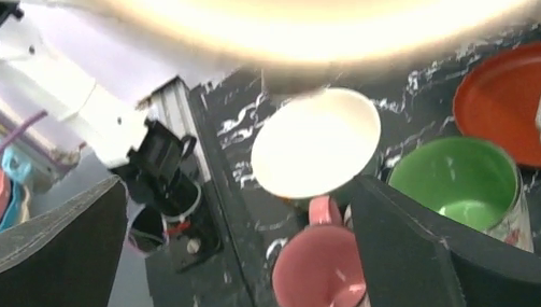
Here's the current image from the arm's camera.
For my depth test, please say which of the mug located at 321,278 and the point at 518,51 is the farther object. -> The point at 518,51 is the more distant one.
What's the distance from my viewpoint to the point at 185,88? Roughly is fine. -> The depth is 87 cm.
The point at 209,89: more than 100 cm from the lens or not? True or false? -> false
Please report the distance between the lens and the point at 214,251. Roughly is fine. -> Roughly 59 cm.
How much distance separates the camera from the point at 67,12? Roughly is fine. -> It's 74 cm away.
